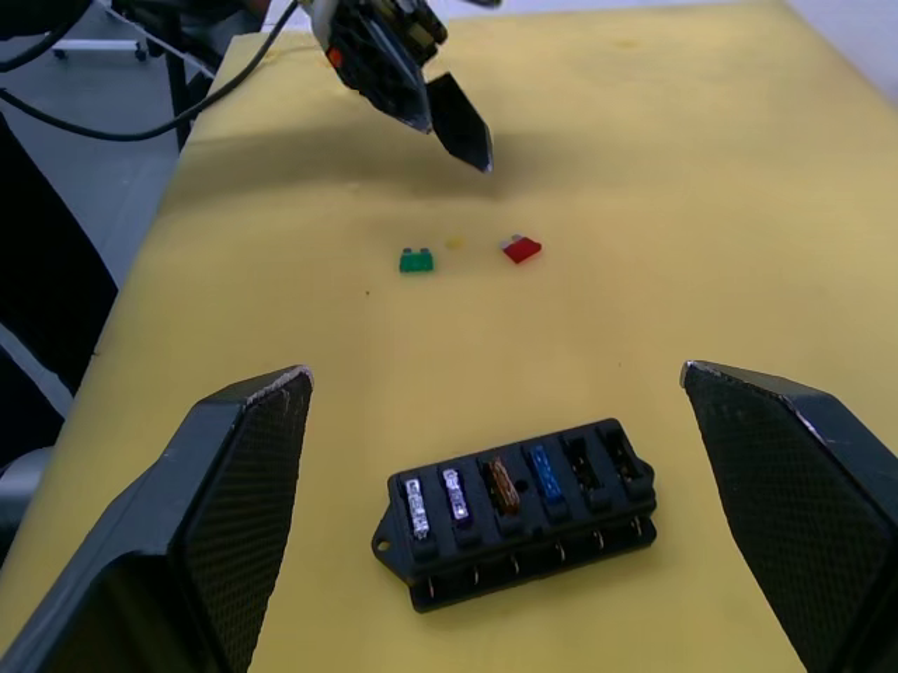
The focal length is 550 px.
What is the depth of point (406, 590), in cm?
20.0
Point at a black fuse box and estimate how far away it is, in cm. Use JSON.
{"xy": [474, 525], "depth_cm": 18.1}
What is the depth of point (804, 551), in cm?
7.0
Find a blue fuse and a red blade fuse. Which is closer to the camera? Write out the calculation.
Blue fuse: pixel (550, 487), depth ≈ 18.8 cm
Red blade fuse: pixel (519, 248), depth ≈ 30.6 cm
Depths: 18.8 < 30.6
Answer: blue fuse
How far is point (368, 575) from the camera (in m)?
0.203
